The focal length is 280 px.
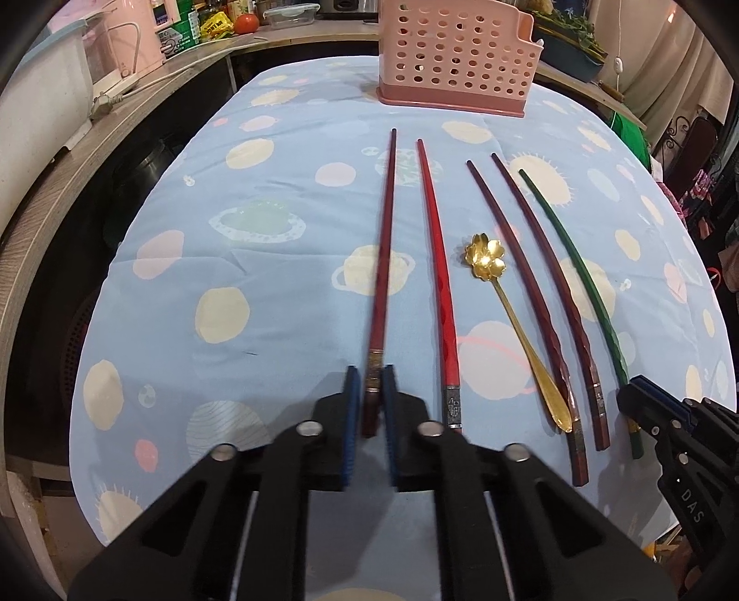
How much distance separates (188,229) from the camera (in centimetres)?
17.0

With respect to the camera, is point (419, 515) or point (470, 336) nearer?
point (419, 515)

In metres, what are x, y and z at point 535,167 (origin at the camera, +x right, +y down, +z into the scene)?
(0.152, -0.122, 0.209)

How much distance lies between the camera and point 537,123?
0.851 ft

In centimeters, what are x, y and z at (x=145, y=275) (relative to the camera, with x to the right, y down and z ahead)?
(-15.7, -1.7, 15.2)

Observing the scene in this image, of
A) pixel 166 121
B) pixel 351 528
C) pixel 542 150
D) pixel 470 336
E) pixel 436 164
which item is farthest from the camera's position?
pixel 166 121

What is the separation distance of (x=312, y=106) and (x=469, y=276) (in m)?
0.25

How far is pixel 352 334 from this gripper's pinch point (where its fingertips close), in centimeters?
2.1

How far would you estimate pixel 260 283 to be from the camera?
5.91 inches

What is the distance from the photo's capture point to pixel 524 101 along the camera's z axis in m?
0.25

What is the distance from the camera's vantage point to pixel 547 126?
0.26 meters

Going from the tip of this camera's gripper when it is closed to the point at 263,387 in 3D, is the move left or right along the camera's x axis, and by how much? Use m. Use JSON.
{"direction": "left", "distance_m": 0.050}

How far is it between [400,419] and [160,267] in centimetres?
17.9

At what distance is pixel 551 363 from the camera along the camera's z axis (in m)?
0.13

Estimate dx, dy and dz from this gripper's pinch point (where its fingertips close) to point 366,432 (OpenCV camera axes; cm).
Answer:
(-0.1, 2.4, -1.5)

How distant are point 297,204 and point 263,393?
122 mm

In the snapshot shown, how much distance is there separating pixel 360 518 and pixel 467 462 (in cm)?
7.2

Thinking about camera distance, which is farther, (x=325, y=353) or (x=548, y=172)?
(x=548, y=172)

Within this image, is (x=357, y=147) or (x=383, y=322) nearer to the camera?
(x=383, y=322)

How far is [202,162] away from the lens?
0.21 metres

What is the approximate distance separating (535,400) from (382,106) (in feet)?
0.97

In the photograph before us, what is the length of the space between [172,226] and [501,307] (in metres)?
0.23

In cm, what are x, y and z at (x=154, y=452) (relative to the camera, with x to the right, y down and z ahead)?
(-11.5, 8.2, 10.3)

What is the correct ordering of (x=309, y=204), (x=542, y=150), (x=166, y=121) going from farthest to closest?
1. (x=166, y=121)
2. (x=542, y=150)
3. (x=309, y=204)

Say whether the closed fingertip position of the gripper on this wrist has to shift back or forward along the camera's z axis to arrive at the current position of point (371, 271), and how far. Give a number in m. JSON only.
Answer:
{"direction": "forward", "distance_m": 0.024}

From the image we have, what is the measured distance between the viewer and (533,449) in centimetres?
11.0

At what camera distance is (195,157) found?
21.6 centimetres
